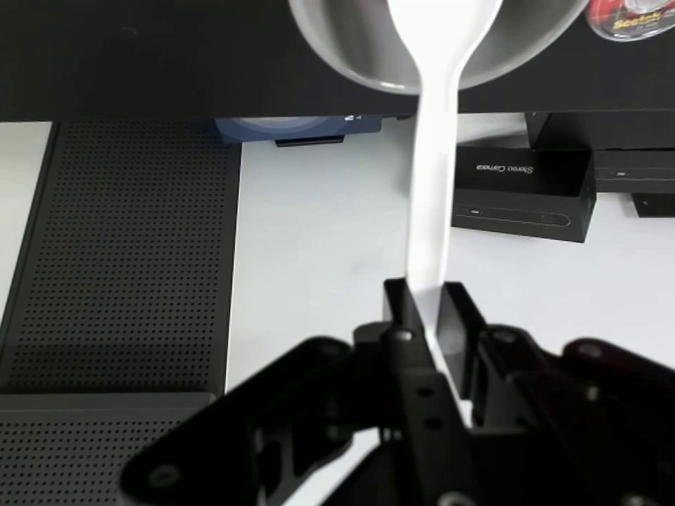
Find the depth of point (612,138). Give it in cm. 62.6 cm
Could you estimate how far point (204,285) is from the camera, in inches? 29.9 in
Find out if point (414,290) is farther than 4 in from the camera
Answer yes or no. Yes
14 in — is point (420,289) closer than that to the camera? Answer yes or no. Yes
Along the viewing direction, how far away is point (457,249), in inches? 31.3 in
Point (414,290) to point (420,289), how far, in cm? 0.9 cm
